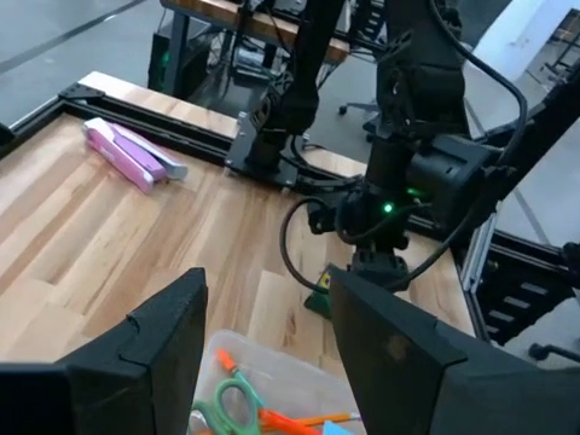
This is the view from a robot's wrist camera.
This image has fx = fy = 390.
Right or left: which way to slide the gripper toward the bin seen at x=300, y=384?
right
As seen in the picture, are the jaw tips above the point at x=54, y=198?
no
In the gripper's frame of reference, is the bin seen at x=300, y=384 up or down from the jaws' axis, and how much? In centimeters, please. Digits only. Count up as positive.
-25.9
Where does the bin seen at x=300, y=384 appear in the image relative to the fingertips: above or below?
below
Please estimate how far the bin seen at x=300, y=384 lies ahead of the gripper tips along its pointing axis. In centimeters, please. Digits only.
24.3
